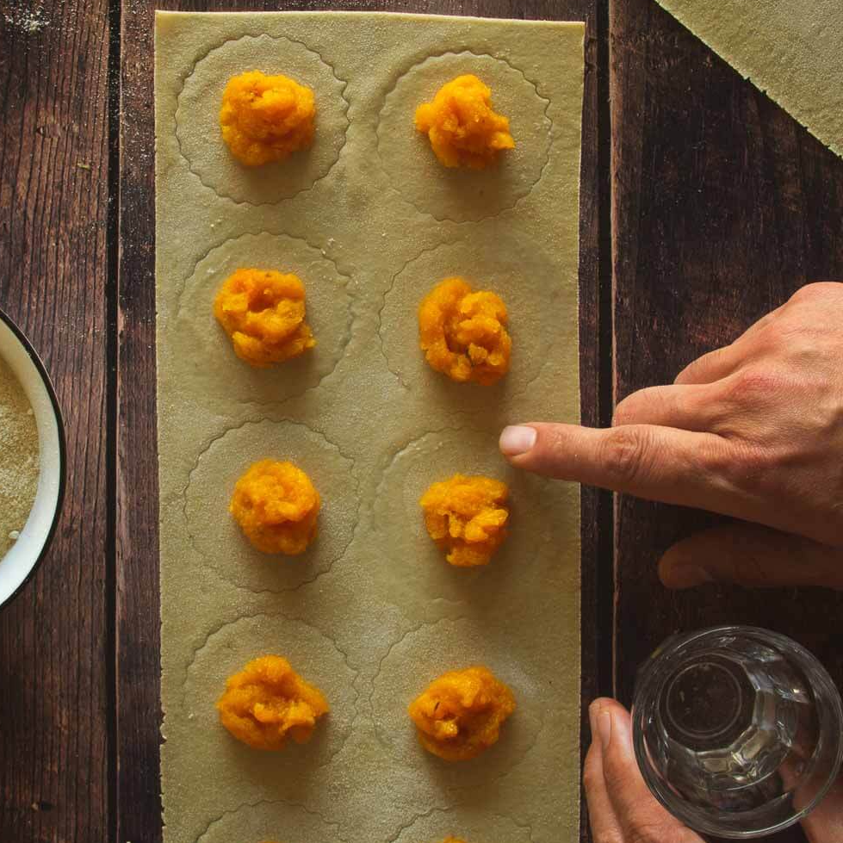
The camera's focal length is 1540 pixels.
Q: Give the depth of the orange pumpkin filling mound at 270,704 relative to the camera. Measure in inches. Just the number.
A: 20
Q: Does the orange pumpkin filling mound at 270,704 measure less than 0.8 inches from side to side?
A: no
